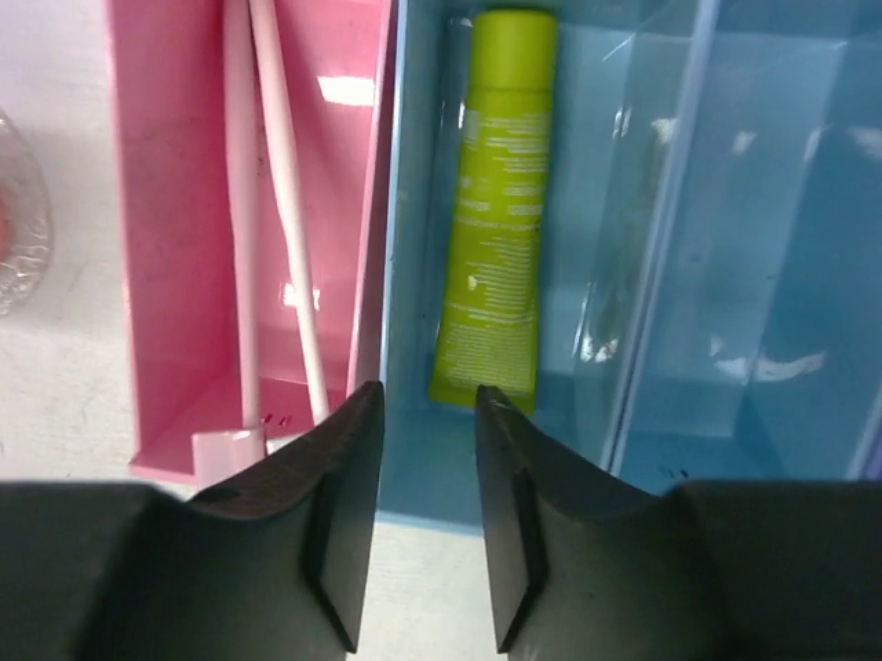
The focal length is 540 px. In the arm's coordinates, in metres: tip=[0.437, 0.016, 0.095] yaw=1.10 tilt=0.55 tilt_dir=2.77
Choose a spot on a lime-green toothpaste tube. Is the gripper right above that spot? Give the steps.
Lime-green toothpaste tube: at (488, 333)
Where the gripper would land: (442, 312)
Error right in the picture ≈ 0.019 m
Error up in the picture ≈ -0.006 m
Picture right, in the arm's axes = (cos(yaw), sin(yaw)) = (cos(1.10), sin(1.10)) = (0.454, 0.891)
Picture up, in the arm's axes = (-sin(yaw), cos(yaw)) = (-0.891, 0.454)
Move = error right × picture right + error up × picture up = 0.019 × (0.454, 0.891) + (-0.006) × (-0.891, 0.454) = (0.014, 0.014) m
Target = tip + move = (0.437, 0.016) + (0.014, 0.014) = (0.451, 0.030) m
Distance to move = √(0.014² + 0.014²) = 0.01980 m
Lined up (within 0.02 m)? 0.01980 < 0.02, so yes
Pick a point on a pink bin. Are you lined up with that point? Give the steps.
Pink bin: at (338, 47)
Where the gripper would land: (442, 312)
Error right in the picture ≈ -0.040 m
Error up in the picture ≈ 0.101 m
Picture right, in the arm's axes = (cos(yaw), sin(yaw)) = (cos(1.10), sin(1.10)) = (0.454, 0.891)
Picture up, in the arm's axes = (-sin(yaw), cos(yaw)) = (-0.891, 0.454)
Move = error right × picture right + error up × picture up = -0.040 × (0.454, 0.891) + 0.101 × (-0.891, 0.454) = (-0.108, 0.010) m
Target = tip + move = (0.437, 0.016) + (-0.108, 0.010) = (0.329, 0.026) m
Distance to move = √((-0.108)² + 0.010²) = 0.108 m
Lined up (within 0.02 m)? 0.108 ≥ 0.02, so no
